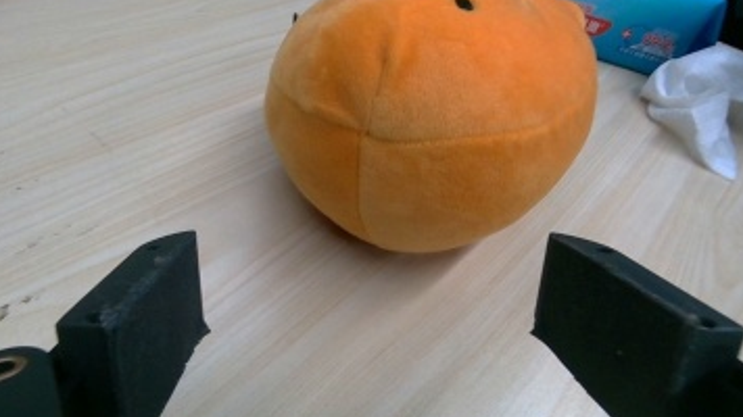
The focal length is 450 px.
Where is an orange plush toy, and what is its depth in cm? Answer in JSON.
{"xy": [428, 111], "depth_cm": 12.7}
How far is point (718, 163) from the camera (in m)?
0.286
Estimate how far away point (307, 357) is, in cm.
16.3
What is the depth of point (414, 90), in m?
0.126
